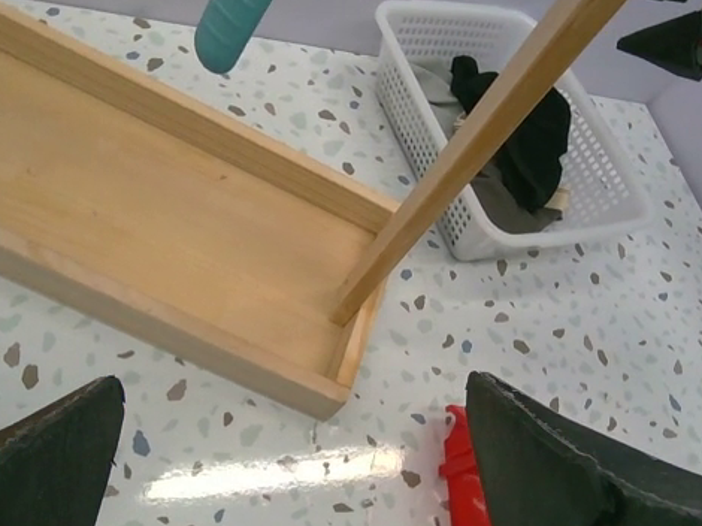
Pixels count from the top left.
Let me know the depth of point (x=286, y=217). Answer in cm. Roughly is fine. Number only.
61
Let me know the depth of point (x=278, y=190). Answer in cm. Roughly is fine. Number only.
63
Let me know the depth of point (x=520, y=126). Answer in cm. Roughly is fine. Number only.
72
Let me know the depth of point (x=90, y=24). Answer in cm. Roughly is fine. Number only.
66
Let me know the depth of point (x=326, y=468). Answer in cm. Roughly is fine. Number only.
50
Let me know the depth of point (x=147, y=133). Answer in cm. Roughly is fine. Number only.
61
